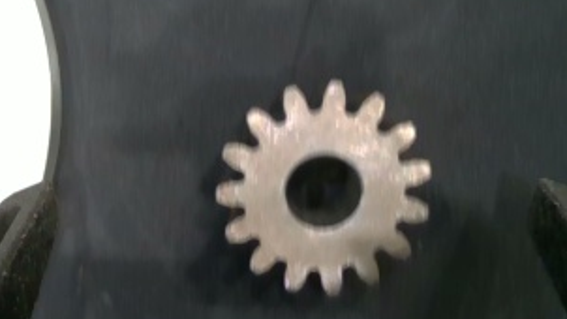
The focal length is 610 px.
Camera-to-loose gear at column 325, row 188 range?
[A] 24.2cm
[B] 14.3cm
B
Compute the depth of pixel column 23, row 271 in camera coordinates.
[A] 10.0cm
[B] 5.1cm
A
Quick one: pixel column 194, row 306 or pixel column 333, row 102, which is farther out from the camera?
[A] pixel column 333, row 102
[B] pixel column 194, row 306
B
how far away is the loose gear at column 325, row 188 from pixel column 23, row 271
[A] 7.0cm
[B] 11.1cm
[C] 4.5cm
A
Out of pixel column 438, row 91 and pixel column 265, row 192, which is closer in?
[A] pixel column 438, row 91
[B] pixel column 265, row 192
B
What's the camera depth reading for pixel column 32, row 152?
[A] 13.5cm
[B] 38.3cm
[C] 64.5cm
[D] 22.8cm
A
